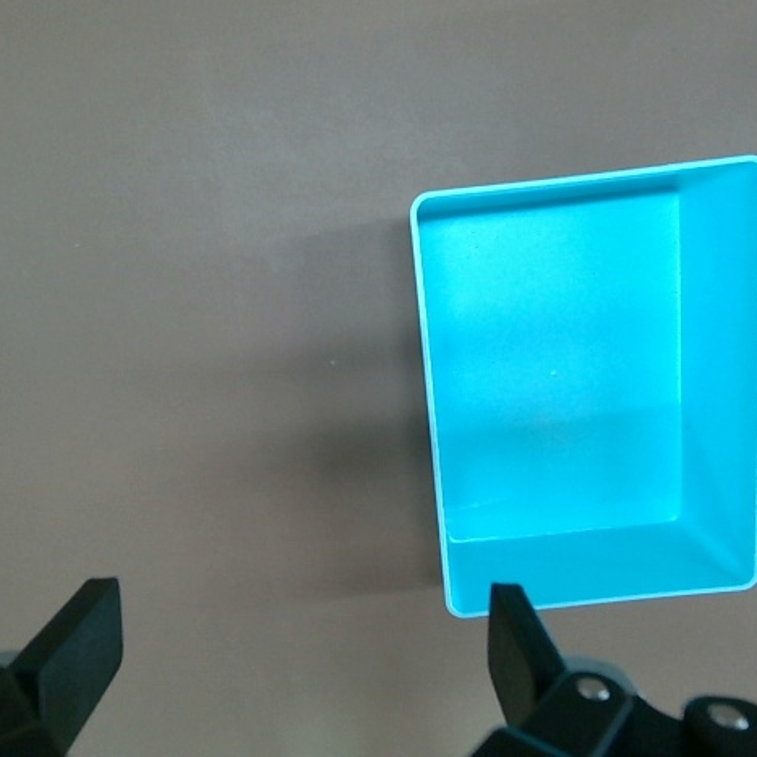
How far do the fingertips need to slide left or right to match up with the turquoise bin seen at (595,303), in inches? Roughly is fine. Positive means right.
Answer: 9
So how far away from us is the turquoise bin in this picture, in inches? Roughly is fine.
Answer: 21
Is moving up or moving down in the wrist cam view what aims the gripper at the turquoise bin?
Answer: up
